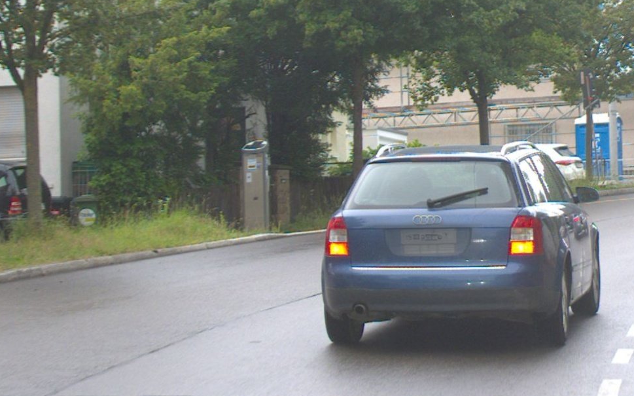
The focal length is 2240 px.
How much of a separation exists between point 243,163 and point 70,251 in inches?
654

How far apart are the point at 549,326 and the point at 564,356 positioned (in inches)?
14.2

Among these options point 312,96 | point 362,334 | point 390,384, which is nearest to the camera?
point 390,384

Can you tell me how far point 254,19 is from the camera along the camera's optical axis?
39.6 m

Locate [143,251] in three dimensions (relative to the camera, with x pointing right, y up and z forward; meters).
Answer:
(-2.19, -0.67, 28.51)

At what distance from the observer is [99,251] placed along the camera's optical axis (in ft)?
90.3

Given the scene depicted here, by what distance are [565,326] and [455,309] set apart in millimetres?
950

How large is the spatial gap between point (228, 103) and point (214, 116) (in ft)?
2.86

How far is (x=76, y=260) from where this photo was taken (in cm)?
2647

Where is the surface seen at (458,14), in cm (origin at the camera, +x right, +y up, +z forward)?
(248, 320, 3926)

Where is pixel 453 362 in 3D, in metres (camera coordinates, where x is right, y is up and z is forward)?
(0.91, -1.09, 14.93)

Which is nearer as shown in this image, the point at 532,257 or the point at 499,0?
the point at 532,257

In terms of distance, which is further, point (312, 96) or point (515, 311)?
point (312, 96)

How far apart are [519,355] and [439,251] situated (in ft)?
3.08

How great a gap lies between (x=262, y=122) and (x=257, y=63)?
692cm

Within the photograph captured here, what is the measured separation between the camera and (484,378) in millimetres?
14559

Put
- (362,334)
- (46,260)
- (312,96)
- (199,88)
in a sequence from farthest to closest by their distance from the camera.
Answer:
(312,96)
(199,88)
(46,260)
(362,334)

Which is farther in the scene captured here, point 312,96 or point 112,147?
point 312,96

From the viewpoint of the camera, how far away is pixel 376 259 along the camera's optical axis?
1496 cm

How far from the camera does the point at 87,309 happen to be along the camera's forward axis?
19764mm

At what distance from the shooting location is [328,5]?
38459mm

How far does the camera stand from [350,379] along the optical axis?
13.7 metres

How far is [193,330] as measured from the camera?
1735cm
